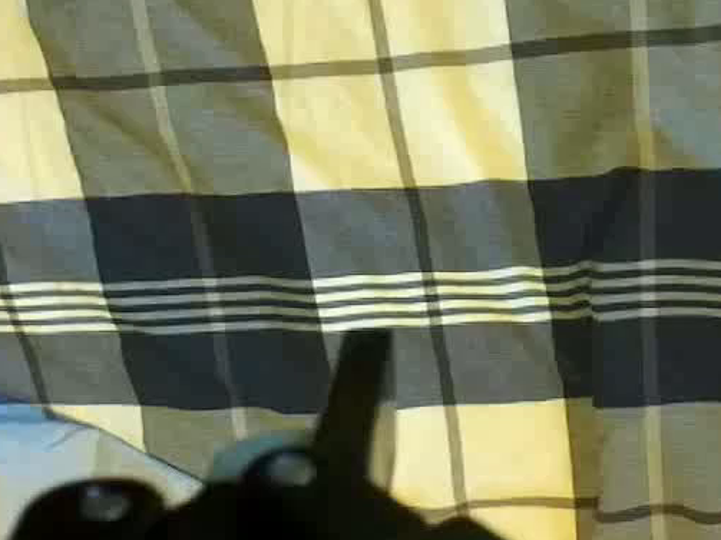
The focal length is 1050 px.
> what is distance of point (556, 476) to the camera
around 0.713 metres
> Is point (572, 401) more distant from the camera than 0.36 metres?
yes
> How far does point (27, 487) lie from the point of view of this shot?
around 0.806 metres
